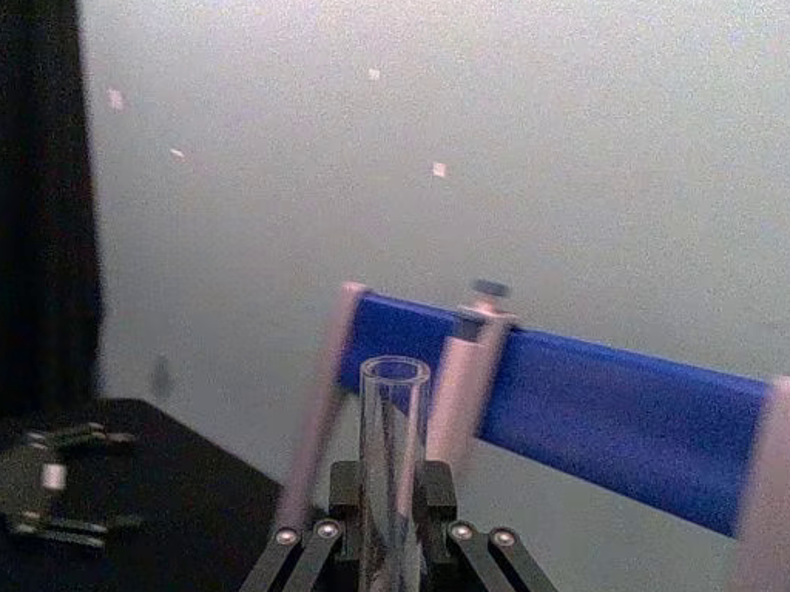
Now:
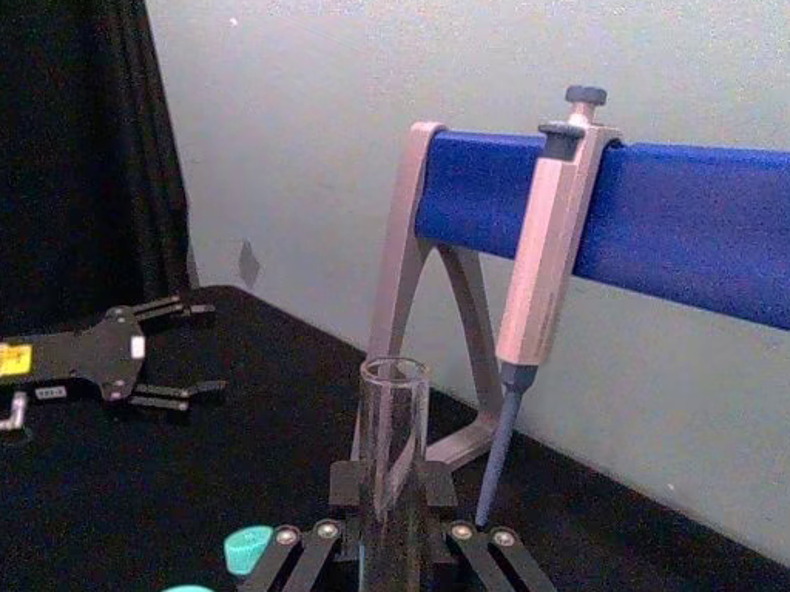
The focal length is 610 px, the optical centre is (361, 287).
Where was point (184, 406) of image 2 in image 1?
[100, 542]
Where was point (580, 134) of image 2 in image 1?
[486, 321]
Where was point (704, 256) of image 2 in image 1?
[584, 434]
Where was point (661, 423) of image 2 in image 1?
[551, 570]
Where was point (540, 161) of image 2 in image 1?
[453, 340]
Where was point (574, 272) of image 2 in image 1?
[479, 435]
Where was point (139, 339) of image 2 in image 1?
[57, 468]
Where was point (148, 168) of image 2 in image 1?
[69, 276]
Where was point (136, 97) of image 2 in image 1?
[67, 207]
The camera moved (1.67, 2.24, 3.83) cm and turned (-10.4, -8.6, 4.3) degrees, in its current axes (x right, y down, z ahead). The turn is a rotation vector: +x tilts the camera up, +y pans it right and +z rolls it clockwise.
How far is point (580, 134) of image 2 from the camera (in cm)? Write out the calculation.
In image 1: (486, 321)
Lens distortion: small
Without the rotation = (486, 321) rotated by (10.4, 8.6, -4.3) degrees = (585, 195)
Shift in y = 195 - 134 = 61 px
Pixels from centre = 195 - 287 = -92 px
Depth = (focal length * move down - pixels from centre * move ahead) / shift = (610 * 2.24 - (-92) * 3.83) / 61 = (1366.4 - (-352.36)) / 61 = 1718.76 / 61 = 28.2 cm
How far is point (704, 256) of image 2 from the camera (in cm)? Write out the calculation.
In image 1: (584, 434)
Lens distortion: small
Without the rotation = (584, 434) rotated by (10.4, 8.6, -4.3) degrees = (694, 305)
Shift in y = 305 - 256 = 49 px
Pixels from centre = 305 - 287 = 18 px
Depth = (focal length * move down - pixels from centre * move ahead) / shift = (610 * 2.24 - 18 * 3.83) / 49 = (1366.4 - 68.94) / 49 = 1297.46 / 49 = 26.5 cm
